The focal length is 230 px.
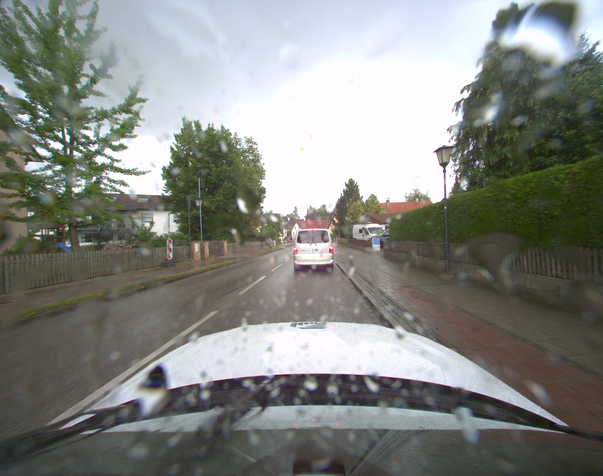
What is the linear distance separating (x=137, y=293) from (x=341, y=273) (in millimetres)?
7059

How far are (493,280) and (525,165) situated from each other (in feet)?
13.7

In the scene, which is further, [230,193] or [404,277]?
[230,193]

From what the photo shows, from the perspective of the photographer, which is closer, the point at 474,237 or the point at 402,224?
the point at 474,237

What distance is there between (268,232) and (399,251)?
139ft

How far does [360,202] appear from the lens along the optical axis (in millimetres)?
35519

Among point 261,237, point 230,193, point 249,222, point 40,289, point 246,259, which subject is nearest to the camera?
point 40,289

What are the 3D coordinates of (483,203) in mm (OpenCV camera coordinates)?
(4577, -847, 5823)

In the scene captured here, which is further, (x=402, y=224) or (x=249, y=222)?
(x=249, y=222)

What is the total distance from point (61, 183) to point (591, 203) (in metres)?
13.5

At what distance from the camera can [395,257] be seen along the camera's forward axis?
12521 mm

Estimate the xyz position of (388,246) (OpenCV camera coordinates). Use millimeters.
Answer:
(5054, 574, 13722)

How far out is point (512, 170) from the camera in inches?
295

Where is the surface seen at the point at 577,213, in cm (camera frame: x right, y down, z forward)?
(456, -39, 378)

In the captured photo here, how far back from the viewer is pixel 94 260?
8.44 metres

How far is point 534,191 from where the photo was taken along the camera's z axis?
4.47 meters

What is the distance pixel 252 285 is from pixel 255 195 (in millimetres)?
21898

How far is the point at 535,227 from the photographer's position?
445cm

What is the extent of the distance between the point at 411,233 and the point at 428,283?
453cm

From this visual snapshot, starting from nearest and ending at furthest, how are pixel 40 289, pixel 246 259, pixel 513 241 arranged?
pixel 513 241, pixel 40 289, pixel 246 259

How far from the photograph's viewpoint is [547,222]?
422 centimetres

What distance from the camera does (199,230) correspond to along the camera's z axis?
21140mm

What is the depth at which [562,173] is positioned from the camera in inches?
158
